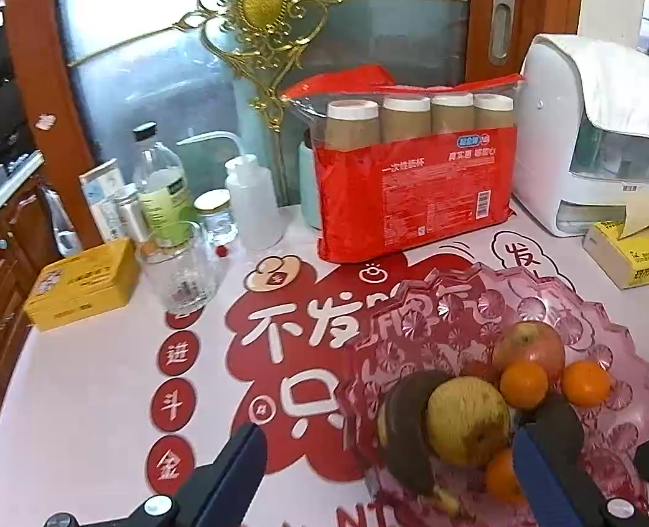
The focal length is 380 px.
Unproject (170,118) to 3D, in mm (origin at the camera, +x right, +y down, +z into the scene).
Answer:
(-244, -233, 538)

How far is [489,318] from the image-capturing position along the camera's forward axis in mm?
350

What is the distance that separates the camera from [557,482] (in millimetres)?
67

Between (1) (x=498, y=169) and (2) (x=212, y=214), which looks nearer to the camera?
(1) (x=498, y=169)

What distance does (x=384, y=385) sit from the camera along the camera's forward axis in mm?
293

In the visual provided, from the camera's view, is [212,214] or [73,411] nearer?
[73,411]

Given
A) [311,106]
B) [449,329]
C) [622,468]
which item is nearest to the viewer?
[622,468]

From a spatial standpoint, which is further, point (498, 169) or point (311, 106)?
point (498, 169)

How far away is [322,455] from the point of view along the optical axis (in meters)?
0.294

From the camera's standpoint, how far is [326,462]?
0.949ft

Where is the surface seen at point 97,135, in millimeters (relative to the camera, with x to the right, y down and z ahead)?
(-371, -221, 519)

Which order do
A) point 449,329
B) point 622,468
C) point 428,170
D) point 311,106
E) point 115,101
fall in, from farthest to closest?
point 115,101, point 428,170, point 311,106, point 449,329, point 622,468

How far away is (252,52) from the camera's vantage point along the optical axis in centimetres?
48.8

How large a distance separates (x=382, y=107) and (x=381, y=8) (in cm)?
20.9

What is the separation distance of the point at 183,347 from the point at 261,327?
0.308ft

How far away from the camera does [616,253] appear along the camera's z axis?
0.401m

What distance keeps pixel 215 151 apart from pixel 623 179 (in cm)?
57.1

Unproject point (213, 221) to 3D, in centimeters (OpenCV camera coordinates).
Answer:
(-15.9, -6.3, 53.4)

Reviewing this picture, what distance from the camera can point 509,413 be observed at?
24.7 centimetres

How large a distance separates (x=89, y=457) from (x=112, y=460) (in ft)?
0.111

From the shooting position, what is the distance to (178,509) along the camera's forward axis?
7.1 centimetres

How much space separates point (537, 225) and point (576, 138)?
17.3 cm

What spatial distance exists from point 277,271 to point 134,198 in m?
0.240
